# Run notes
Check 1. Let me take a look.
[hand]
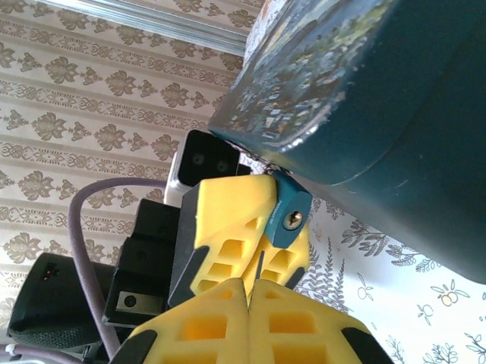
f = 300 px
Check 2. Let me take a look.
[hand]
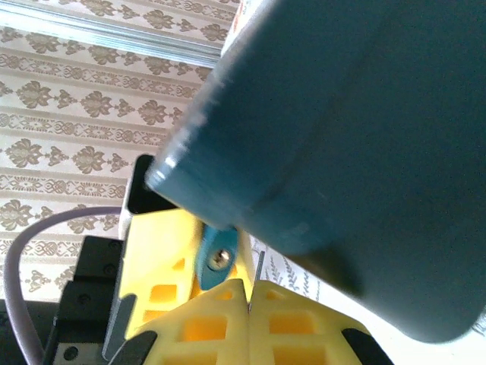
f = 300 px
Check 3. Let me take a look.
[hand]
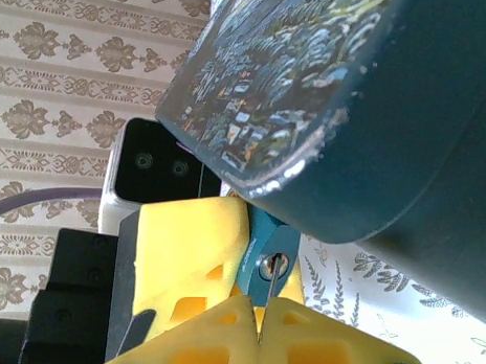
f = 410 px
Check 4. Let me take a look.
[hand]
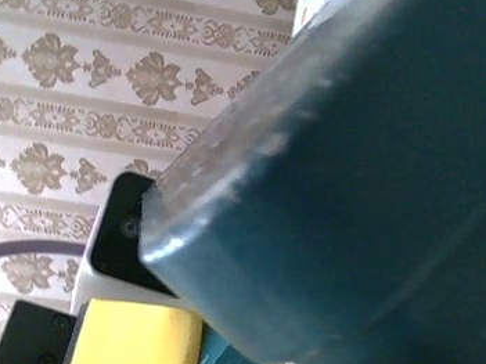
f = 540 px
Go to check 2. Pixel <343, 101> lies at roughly 52 millimetres from the camera.
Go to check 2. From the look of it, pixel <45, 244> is 666 millimetres from the camera.
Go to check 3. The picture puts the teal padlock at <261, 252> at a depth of 104 millimetres.
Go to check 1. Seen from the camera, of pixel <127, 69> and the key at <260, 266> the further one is pixel <127, 69>.
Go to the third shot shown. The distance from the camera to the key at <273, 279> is 107 millimetres.
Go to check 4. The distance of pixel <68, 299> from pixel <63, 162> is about 192 millimetres.
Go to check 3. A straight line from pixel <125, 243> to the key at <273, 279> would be 56 millimetres long.
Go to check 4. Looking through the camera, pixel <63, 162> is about 722 millimetres away.
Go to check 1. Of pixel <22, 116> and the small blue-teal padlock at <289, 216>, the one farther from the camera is pixel <22, 116>.
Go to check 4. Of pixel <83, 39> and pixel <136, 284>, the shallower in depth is pixel <136, 284>.
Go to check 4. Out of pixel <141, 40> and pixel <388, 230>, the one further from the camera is pixel <141, 40>.
